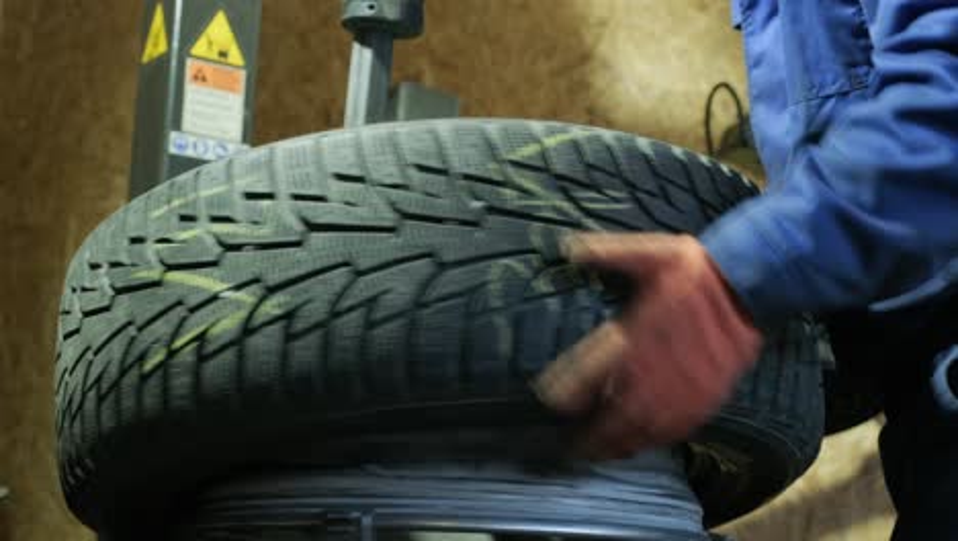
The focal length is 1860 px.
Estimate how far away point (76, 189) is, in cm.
283.7
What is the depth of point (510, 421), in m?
1.412
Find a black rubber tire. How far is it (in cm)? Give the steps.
Pixel: (381, 304)
Edges: (62, 335), (805, 322)
Apparent size = sqrt((805 - 62)^2 + (335 - 322)^2) = 743 px
Actual size ≈ 57.2 cm
Depth = focal length * actual size / apparent size = 1860 * 57.2 / 743 = 143.2 cm
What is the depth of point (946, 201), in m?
1.314
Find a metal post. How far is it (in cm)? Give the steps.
Pixel: (369, 78)
Edges: (363, 123), (377, 31)
Apparent size = sqrt((377 - 363)^2 + (123 - 31)^2) = 93 px
Actual size ≈ 10.7 cm
Depth = focal length * actual size / apparent size = 1860 * 10.7 / 93 = 214.0 cm
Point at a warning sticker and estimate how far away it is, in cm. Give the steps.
Pixel: (213, 101)
Edges: (205, 62), (226, 140)
Apparent size = sqrt((226 - 205)^2 + (140 - 62)^2) = 81 px
Actual size ≈ 10.2 cm
Depth = focal length * actual size / apparent size = 1860 * 10.2 / 81 = 234.2 cm
